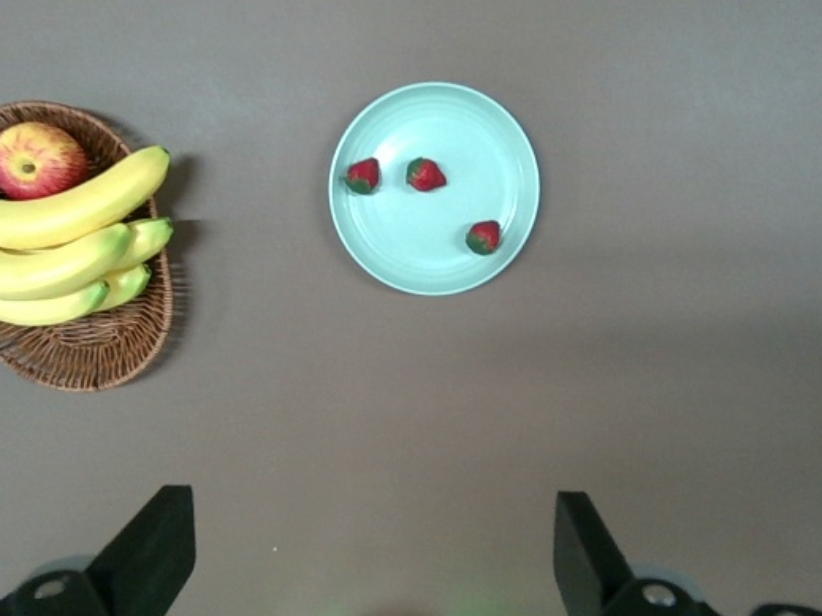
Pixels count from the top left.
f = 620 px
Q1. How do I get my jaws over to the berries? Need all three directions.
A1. left: 3.7 cm, up: 13.7 cm, forward: 41.9 cm

